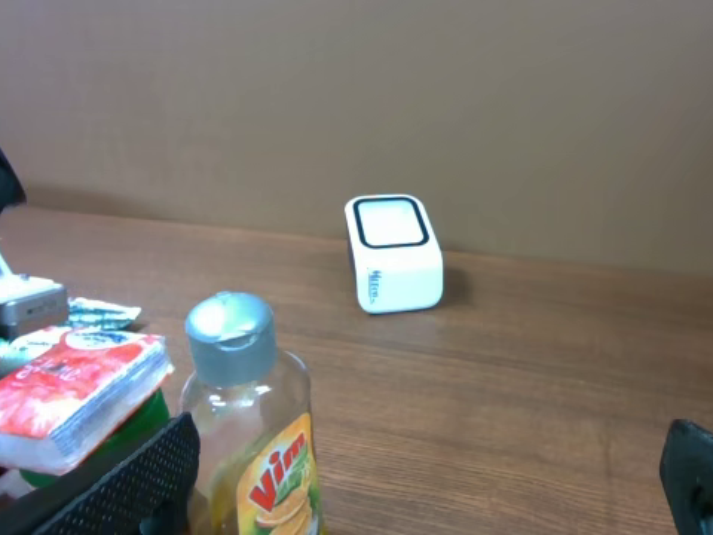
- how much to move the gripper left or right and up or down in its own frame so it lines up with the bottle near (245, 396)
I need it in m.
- Left: 0.07 m / down: 0.05 m
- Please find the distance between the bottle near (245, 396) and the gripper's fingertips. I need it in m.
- About 0.12 m
